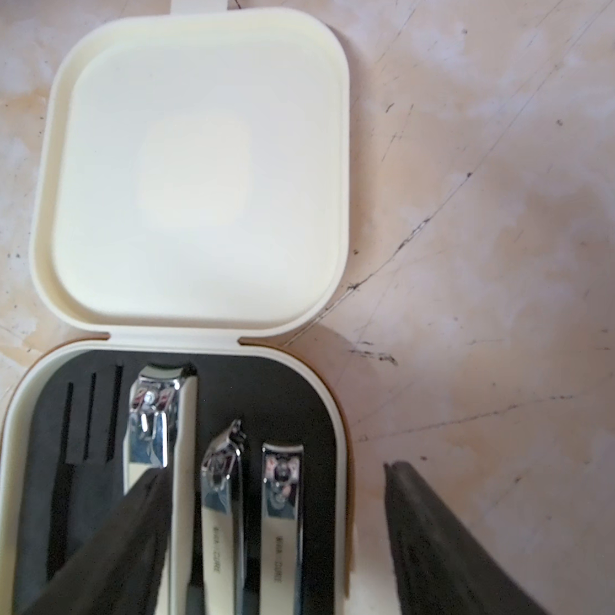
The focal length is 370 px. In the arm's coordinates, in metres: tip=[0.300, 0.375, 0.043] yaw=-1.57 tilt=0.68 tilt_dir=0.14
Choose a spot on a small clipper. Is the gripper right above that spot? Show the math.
Small clipper: at (282, 478)
Where the gripper would land: (277, 486)
Error right in the image ≈ 0.001 m
Error up in the image ≈ 0.002 m
Image right, in the arm's axes = (cos(yaw), sin(yaw)) = (cos(-1.57), sin(-1.57)) = (0.001, -1.000)
Image up, in the arm's axes = (-sin(yaw), cos(yaw)) = (1.000, 0.001)
Move = error right · image right + error up · image up = 0.001 · (0.001, -1.000) + 0.002 · (1.000, 0.001) = (0.002, -0.001) m
Goal = tip + move = (0.300, 0.375) + (0.002, -0.001) = (0.302, 0.374) m
Distance to move = √(0.002² + (-0.001)²) = 0.002 m
Lined up (within 0.02 m)? 0.002 < 0.02, so yes
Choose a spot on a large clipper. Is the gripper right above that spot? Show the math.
Large clipper: at (149, 421)
Where the gripper would land: (277, 486)
Error right in the image ≈ -0.037 m
Error up in the image ≈ 0.016 m
Image right, in the arm's axes = (cos(yaw), sin(yaw)) = (cos(-1.57), sin(-1.57)) = (0.001, -1.000)
Image up, in the arm's axes = (-sin(yaw), cos(yaw)) = (1.000, 0.001)
Move = error right · image right + error up · image up = -0.037 · (0.001, -1.000) + 0.016 · (1.000, 0.001) = (0.016, 0.037) m
Goal = tip + move = (0.300, 0.375) + (0.016, 0.037) = (0.316, 0.412) m
Distance to move = √(0.016² + 0.037²) = 0.040 m
Lined up (within 0.02 m)? 0.040 ≥ 0.02, so no
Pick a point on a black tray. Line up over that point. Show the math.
Black tray: at (283, 386)
Where the gripper would land: (277, 486)
Error right in the image ≈ 0.002 m
Error up in the image ≈ 0.026 m
Image right, in the arm's axes = (cos(yaw), sin(yaw)) = (cos(-1.57), sin(-1.57)) = (0.001, -1.000)
Image up, in the arm's axes = (-sin(yaw), cos(yaw)) = (1.000, 0.001)
Move = error right · image right + error up · image up = 0.002 · (0.001, -1.000) + 0.026 · (1.000, 0.001) = (0.026, -0.002) m
Goal = tip + move = (0.300, 0.375) + (0.026, -0.002) = (0.326, 0.373) m
Distance to move = √(0.026² + (-0.002)²) = 0.026 m
Already lined up (within 0.02 m)? 0.026 ≥ 0.02, so no
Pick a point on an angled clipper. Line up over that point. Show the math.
Angled clipper: at (220, 478)
Where the gripper would land: (277, 486)
Error right in the image ≈ -0.017 m
Error up in the image ≈ 0.001 m
Image right, in the arm's axes = (cos(yaw), sin(yaw)) = (cos(-1.57), sin(-1.57)) = (0.001, -1.000)
Image up, in the arm's axes = (-sin(yaw), cos(yaw)) = (1.000, 0.001)
Move = error right · image right + error up · image up = -0.017 · (0.001, -1.000) + 0.001 · (1.000, 0.001) = (0.001, 0.017) m
Goal = tip + move = (0.300, 0.375) + (0.001, 0.017) = (0.301, 0.392) m
Distance to move = √(0.001² + 0.017²) = 0.017 m
Already lined up (within 0.02 m)? 0.017 < 0.02, so yes
